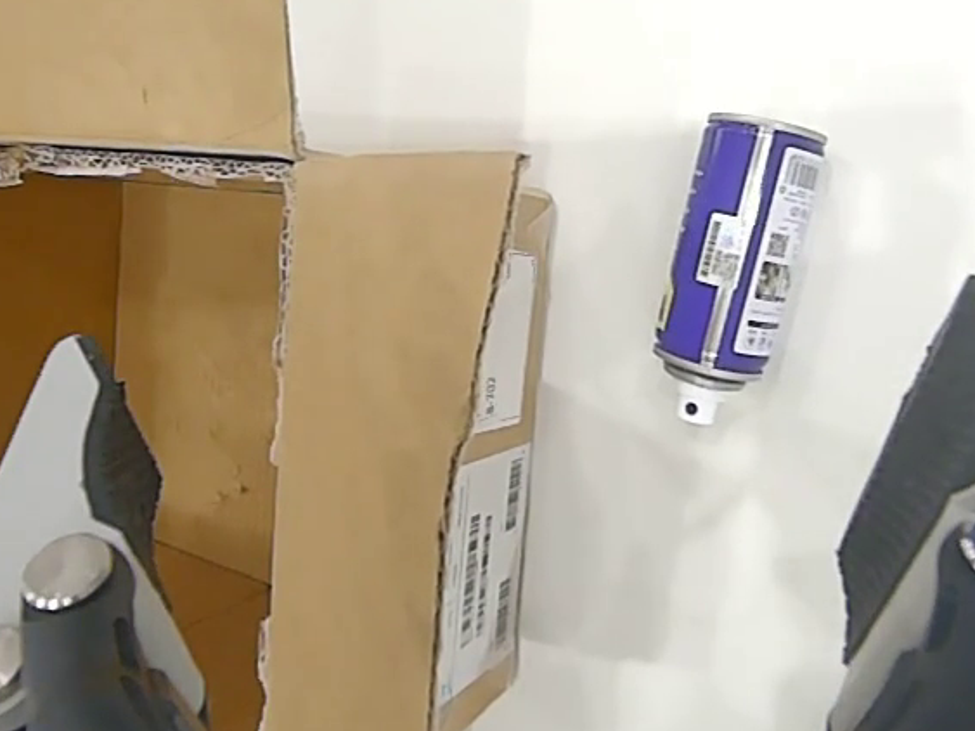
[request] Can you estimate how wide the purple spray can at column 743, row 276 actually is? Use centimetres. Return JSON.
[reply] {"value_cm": 4.5}
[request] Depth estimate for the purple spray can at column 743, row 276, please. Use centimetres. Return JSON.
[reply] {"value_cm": 29.8}
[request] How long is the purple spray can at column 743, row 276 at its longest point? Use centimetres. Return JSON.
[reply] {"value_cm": 11.7}
